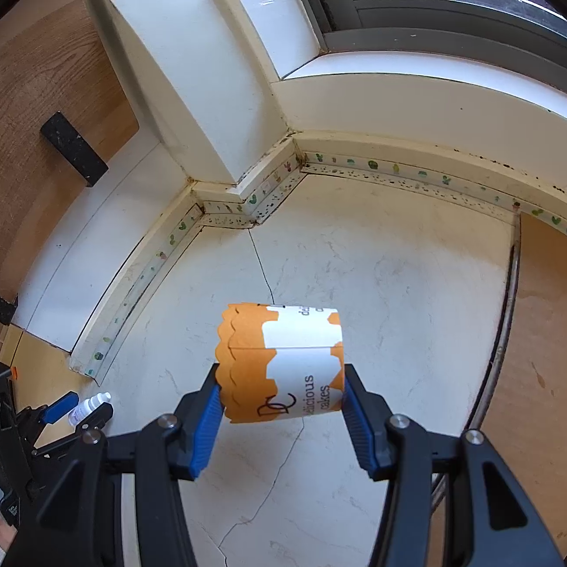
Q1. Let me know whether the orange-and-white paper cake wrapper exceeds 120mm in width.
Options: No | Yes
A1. No

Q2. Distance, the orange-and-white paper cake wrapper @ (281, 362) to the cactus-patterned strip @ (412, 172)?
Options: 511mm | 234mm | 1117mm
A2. 234mm

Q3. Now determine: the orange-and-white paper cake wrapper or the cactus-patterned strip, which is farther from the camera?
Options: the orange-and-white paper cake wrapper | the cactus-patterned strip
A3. the cactus-patterned strip

